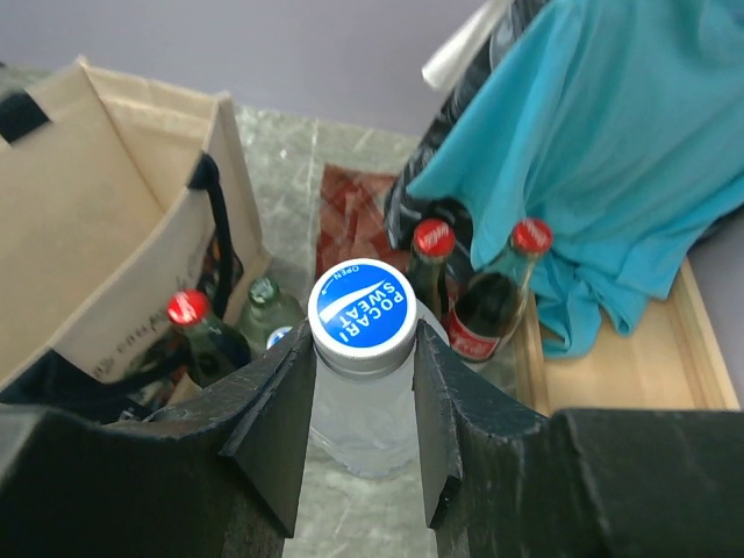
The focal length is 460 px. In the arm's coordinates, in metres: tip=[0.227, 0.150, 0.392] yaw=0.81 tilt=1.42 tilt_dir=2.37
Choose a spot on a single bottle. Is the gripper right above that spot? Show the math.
Single bottle: at (363, 305)
Where the gripper would land: (364, 333)
Error right in the image: about 0.000 m
Error up in the image: about -0.001 m
Image right, in the arm's axes = (cos(yaw), sin(yaw)) = (cos(0.81), sin(0.81)) = (0.689, 0.724)
Image up, in the arm's axes = (-sin(yaw), cos(yaw)) = (-0.724, 0.689)
Move = error right * image right + error up * image up = 0.000 * (0.689, 0.724) + (-0.001) * (-0.724, 0.689) = (0.001, -0.001) m
Goal = tip + move = (0.227, 0.150) + (0.001, -0.001) = (0.228, 0.149) m
Distance to move = sqrt(0.001^2 + (-0.001)^2) = 0.001 m
Lined up (within 0.02 m)? 0.001 < 0.02, so yes
